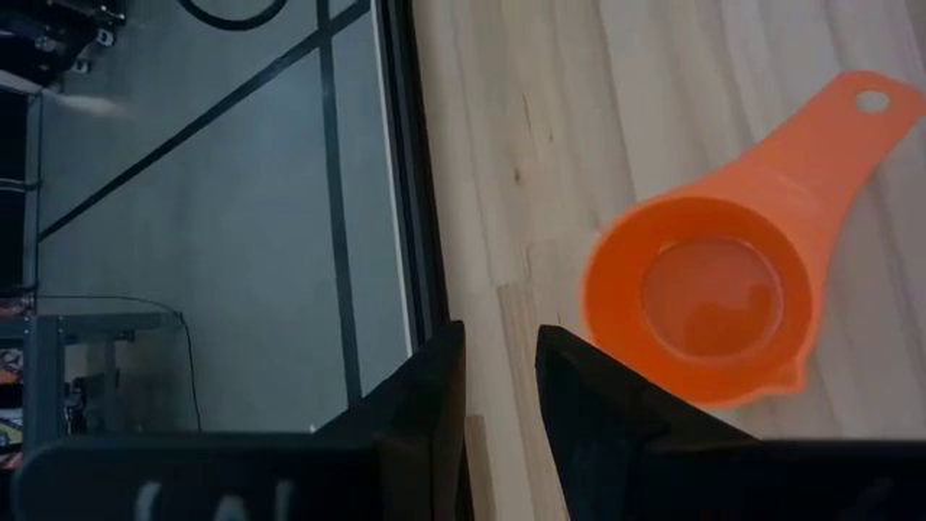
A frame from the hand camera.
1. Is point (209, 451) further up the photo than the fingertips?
No
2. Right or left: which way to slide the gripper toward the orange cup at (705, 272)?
Right
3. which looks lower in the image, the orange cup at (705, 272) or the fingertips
The fingertips
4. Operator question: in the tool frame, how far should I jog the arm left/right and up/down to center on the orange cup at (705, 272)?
Right: 4.1 inches, down: 1.0 inches
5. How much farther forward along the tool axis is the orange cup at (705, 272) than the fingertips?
4.4 inches
